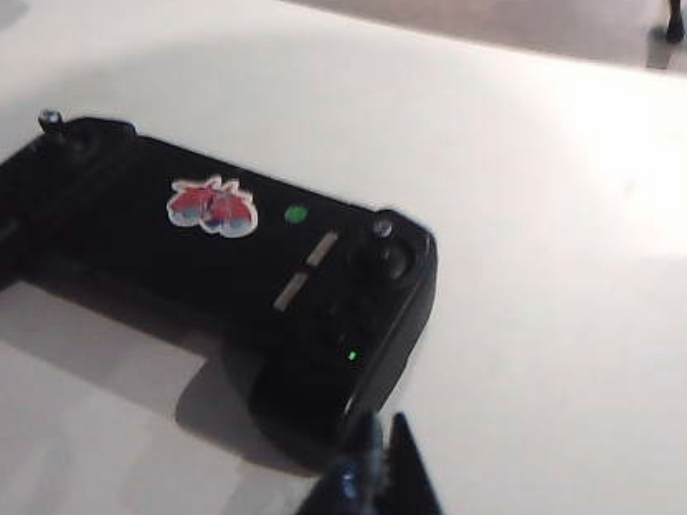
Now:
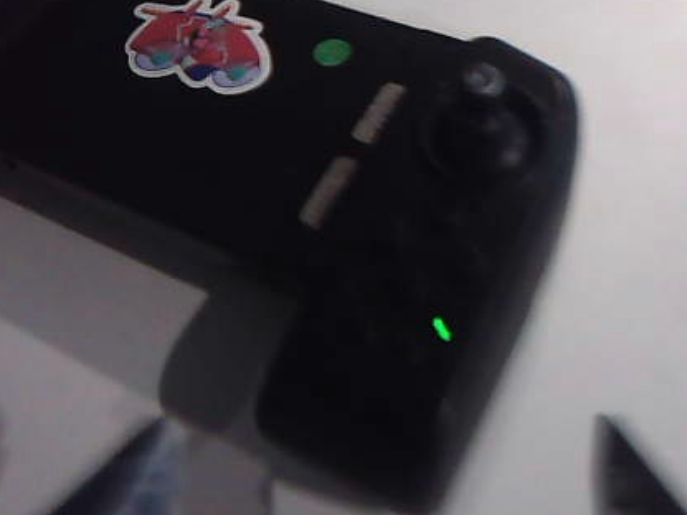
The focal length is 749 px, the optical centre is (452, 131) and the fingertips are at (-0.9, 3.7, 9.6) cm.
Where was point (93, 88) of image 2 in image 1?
[146, 231]
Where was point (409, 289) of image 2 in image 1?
[336, 337]
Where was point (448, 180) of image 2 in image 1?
[361, 284]
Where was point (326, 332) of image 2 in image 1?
[290, 358]
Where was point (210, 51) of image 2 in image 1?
[220, 212]
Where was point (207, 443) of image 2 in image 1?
[207, 443]
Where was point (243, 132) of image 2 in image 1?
[240, 258]
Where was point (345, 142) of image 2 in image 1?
[302, 265]
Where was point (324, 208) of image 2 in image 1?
[287, 300]
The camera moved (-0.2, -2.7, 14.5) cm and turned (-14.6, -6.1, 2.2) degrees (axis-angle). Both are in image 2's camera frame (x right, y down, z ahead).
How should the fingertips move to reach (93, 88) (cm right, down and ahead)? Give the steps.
Same point in image 1: (146, 231)
Lens distortion: small
With the camera's turn undone = (146, 231) rotated by (14.6, 6.1, -2.2) degrees = (237, 49)
Disparity in x = 237 - 93 = 144 px
Pixels from centre = 237 - 452 = -215 px
Depth = (focal length · move right - pixels from centre · move ahead) / disparity = (749 · (-0.2) - (-215) · 14.5) / 144 = (-149.8 - (-3117.5)) / 144 = 2967.7 / 144 = 20.6 cm
Right of the camera = (x - centre x) · depth / focal length = (93 - 452) · 20.6 / 749 = -9.9 cm
Down from the camera = (y - centre y) · depth / focal length = (88 - 131) · 20.6 / 749 = -1.2 cm
From the fingertips = (right, down, depth) - fingertips = (-9.9, -1.2, 20.6) - (-0.9, 3.7, 9.6) = (-9.0, -4.9, 11.0) cm
Between the fingers? no
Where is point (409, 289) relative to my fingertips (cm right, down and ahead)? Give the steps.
Same point in image 1: (336, 337)
Lens distortion: small
With the camera's turn undone = (336, 337) rotated by (14.6, 6.1, -2.2) degrees = (424, 143)
Disparity in y = 143 - 289 = -146 px
Pixels from centre = 143 - 131 = 12 px
Depth = (focal length · move down - pixels from centre · move ahead) / disparity = (749 · (-2.7) - 12 · 14.5) / (-146) = (-2022.3 - 174) / (-146) = -2196.3 / (-146) = 15.0 cm
Right of the camera = (x - centre x) · depth / focal length = (409 - 452) · 15.0 / 749 = -0.9 cm
Down from the camera = (y - centre y) · depth / focal length = (289 - 131) · 15.0 / 749 = 3.2 cm
From the fingertips = (right, down, depth) - fingertips = (-0.9, 3.2, 15.0) - (-0.9, 3.7, 9.6) = (0.0, -0.5, 5.4) cm
Between the fingers? no
